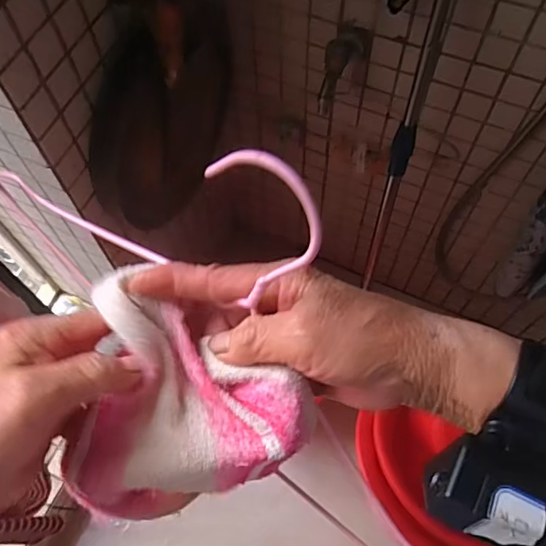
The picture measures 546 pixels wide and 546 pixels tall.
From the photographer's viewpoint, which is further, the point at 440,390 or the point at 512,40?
the point at 512,40

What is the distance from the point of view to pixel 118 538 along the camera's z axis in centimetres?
114.3

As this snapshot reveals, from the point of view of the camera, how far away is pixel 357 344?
0.230 metres

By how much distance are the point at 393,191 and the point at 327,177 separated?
276mm

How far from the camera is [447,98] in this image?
82.4cm

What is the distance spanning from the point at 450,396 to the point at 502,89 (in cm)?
66.8

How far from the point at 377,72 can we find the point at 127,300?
0.707m

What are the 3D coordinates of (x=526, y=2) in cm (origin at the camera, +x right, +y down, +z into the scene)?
(31.4, -33.5, 65.1)

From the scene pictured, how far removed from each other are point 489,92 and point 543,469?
69.3 cm

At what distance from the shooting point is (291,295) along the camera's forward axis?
9.95 inches

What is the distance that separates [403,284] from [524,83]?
690 millimetres

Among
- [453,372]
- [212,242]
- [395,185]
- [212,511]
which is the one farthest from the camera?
[212,242]

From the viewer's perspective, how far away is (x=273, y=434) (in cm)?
25.2

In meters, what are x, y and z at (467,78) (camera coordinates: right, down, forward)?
(0.287, -0.287, 0.776)

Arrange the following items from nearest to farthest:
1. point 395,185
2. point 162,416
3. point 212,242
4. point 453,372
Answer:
point 453,372, point 162,416, point 395,185, point 212,242

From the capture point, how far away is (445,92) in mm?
817

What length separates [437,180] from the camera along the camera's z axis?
99.1 centimetres

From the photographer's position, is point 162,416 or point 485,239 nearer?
point 162,416

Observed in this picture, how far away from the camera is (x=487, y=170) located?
908 millimetres

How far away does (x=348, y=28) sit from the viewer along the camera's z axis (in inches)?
30.79

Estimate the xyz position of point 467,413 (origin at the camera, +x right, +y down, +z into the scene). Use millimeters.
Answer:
(90, 65, 243)

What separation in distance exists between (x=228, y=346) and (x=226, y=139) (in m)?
0.938

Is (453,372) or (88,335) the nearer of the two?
(453,372)
